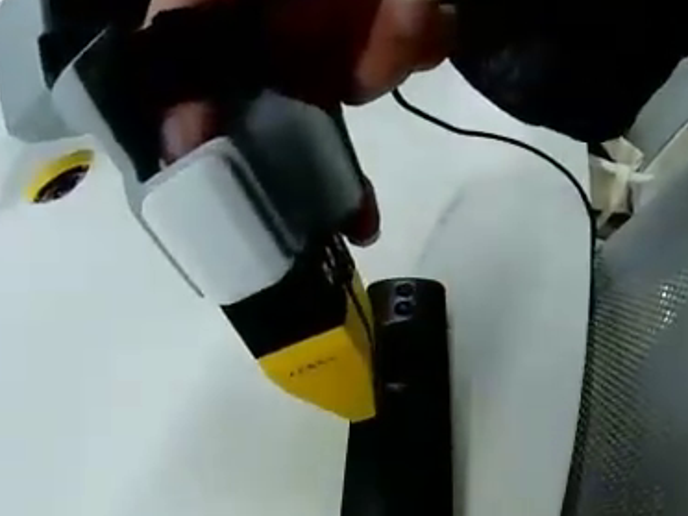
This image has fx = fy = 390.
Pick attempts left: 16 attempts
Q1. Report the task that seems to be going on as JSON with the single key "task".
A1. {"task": "gripping the black phone-like object"}

Q2. Camera-to-spot at pixel (71, 280) range?
A2. 24.7 cm

Q3. Which sits further from the lens, the spot at pixel (250, 291) or the plain white bench seen at (104, 431)?
A3. The plain white bench seen at (104, 431)

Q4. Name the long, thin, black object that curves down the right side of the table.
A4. a cable

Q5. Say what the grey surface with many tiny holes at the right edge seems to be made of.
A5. woven mesh

Q6. Along the viewing direction, how far away is the spot at pixel (655, 474)?
A6. 8.8 cm

Q7. how far away is the spot seen at (398, 431) from the camera in this shot
A7. 12.5 cm

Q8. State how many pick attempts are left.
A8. 16 attempts

